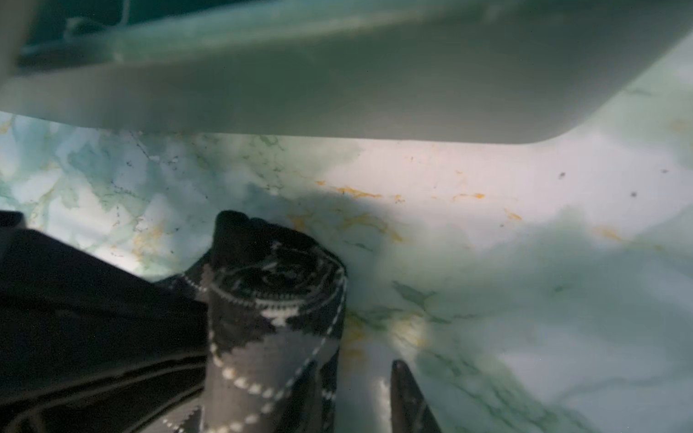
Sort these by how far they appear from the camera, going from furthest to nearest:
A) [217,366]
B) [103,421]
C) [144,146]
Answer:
[144,146] → [103,421] → [217,366]

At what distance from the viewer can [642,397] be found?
0.082 m

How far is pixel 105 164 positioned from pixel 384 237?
19.2cm

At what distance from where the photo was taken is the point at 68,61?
56mm

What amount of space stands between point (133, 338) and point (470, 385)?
0.330 ft

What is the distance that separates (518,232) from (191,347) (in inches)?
4.15

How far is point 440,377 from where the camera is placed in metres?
0.105

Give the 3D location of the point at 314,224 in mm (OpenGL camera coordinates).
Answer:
(-12, -3, -128)

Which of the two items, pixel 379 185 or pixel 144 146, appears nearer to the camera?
pixel 379 185

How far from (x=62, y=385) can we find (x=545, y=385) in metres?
0.125

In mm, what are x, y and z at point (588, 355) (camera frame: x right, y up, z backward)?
(69, -37, -88)

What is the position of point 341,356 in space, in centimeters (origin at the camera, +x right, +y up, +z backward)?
(-0.1, -5.1, -12.1)

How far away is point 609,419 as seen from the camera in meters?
0.085

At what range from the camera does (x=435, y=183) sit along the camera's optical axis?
0.107 metres

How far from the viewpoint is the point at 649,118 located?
83mm

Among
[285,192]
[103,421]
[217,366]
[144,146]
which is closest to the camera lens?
[217,366]

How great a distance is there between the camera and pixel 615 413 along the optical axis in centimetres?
8.5

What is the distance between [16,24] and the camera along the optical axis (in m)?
0.056

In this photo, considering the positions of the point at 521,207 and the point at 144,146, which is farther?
the point at 144,146

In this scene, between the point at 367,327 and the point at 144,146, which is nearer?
the point at 367,327

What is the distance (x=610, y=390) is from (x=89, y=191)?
0.910 feet

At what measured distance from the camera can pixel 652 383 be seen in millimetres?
81

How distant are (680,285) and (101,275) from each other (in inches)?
6.24
